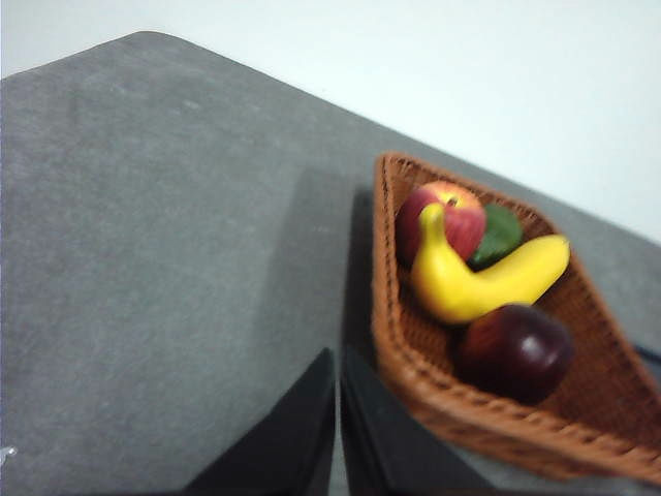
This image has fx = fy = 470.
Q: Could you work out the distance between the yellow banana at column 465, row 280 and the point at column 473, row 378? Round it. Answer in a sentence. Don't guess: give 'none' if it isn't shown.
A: Measured in 3D, the distance from the yellow banana at column 465, row 280 to the point at column 473, row 378 is 6 cm.
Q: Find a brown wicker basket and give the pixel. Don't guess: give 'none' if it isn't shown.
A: column 484, row 429
